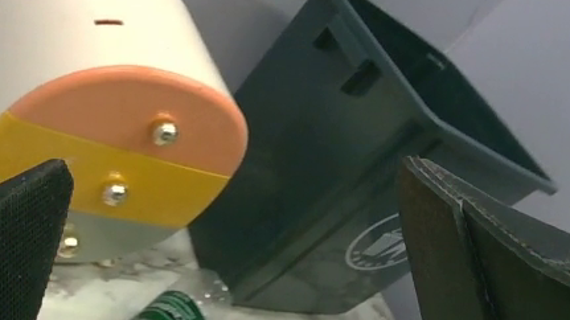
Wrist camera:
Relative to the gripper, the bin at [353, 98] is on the right.
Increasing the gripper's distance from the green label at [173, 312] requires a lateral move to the right.
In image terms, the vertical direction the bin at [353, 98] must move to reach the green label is down.
